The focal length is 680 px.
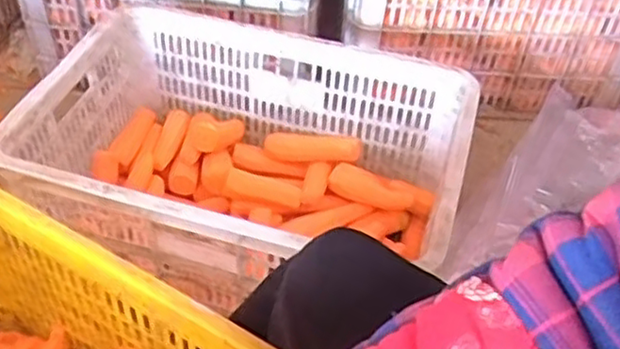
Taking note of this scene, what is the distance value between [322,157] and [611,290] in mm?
799

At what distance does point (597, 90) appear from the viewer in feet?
4.115

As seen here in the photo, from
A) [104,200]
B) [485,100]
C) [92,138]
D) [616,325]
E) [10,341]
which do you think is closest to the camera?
[616,325]

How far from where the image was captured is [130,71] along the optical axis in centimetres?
105.0

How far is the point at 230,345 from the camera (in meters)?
0.600

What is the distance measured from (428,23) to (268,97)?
1.031 ft

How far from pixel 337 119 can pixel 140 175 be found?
30.3 cm

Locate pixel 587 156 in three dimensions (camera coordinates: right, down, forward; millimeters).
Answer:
(416, -28, 1042)

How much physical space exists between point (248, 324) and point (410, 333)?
31.4 cm

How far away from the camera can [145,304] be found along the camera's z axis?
0.647 meters

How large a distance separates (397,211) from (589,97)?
19.88 inches

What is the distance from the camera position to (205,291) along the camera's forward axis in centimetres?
84.0

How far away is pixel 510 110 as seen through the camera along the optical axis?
126.7 centimetres

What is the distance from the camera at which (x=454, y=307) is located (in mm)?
305

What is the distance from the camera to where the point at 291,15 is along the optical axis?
1096 millimetres

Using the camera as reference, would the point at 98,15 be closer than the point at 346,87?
No

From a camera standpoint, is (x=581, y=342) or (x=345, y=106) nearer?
(x=581, y=342)

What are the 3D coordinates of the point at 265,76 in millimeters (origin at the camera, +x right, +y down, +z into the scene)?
(-66, -144, 1002)

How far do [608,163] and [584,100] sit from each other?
0.867ft

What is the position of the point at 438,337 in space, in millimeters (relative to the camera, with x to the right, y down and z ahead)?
(56, 71, 299)

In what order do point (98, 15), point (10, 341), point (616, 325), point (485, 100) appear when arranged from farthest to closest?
1. point (485, 100)
2. point (98, 15)
3. point (10, 341)
4. point (616, 325)

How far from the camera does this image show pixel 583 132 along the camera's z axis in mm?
1073

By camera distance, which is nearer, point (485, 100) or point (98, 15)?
point (98, 15)
